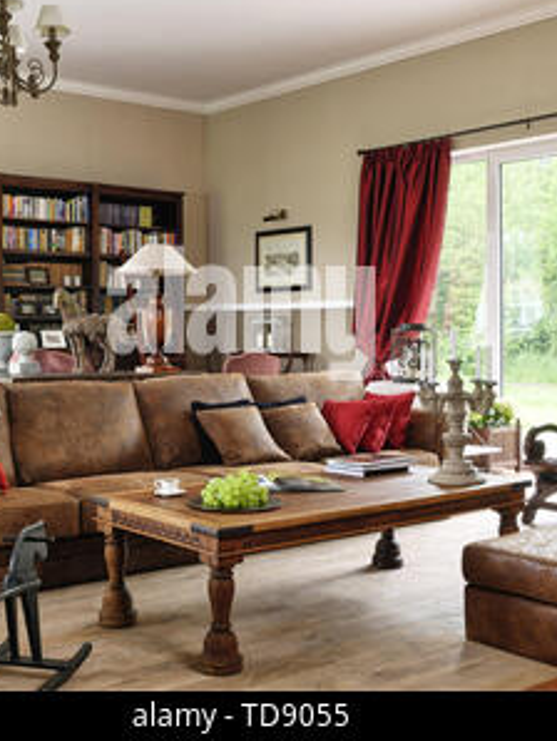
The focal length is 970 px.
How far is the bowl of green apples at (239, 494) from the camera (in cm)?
323.5
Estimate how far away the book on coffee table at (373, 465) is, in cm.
409.8
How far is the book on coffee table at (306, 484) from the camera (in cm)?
365.1
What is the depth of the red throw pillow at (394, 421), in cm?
529.7
